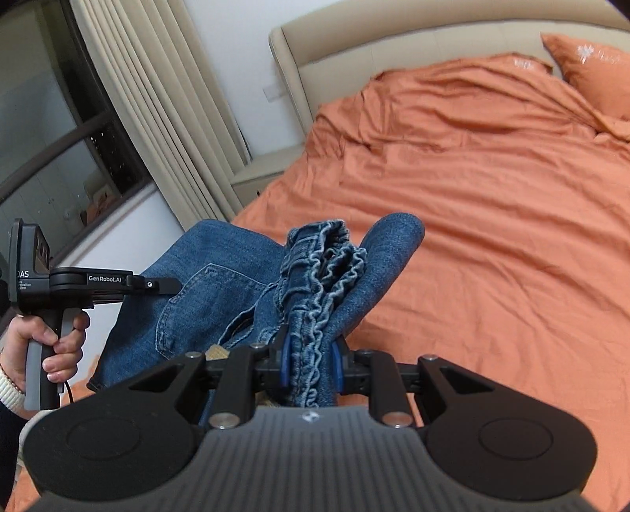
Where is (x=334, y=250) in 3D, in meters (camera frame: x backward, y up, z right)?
(-0.153, 0.008, 0.012)

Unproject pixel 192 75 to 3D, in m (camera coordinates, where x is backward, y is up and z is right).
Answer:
(-1.221, 1.001, -0.630)

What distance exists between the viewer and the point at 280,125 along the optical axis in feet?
4.898

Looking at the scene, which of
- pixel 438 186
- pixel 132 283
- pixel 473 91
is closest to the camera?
pixel 132 283

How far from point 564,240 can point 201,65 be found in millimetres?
1734

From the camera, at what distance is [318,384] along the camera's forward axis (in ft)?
0.383

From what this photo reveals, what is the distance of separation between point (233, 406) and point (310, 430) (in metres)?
0.020

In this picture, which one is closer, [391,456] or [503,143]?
[391,456]

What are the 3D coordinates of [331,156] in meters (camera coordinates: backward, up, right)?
(-0.916, 0.354, 0.063)

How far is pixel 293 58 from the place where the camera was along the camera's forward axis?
3.611 feet

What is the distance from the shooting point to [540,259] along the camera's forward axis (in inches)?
12.04

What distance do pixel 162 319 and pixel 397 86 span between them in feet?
2.925

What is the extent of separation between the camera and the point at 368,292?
0.139 metres

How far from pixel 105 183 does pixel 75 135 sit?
0.398 metres

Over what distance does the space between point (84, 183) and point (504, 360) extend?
1.857 metres

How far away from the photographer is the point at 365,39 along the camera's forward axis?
91.8cm

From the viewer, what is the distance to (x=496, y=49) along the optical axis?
0.678 m

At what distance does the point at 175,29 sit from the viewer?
1057 millimetres

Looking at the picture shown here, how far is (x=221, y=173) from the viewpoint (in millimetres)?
1393

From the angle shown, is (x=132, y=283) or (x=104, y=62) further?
(x=104, y=62)

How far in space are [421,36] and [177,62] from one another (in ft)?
3.781

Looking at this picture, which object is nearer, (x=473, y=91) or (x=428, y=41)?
(x=473, y=91)

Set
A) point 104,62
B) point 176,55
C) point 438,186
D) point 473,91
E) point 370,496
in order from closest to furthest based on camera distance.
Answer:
point 370,496
point 438,186
point 473,91
point 104,62
point 176,55
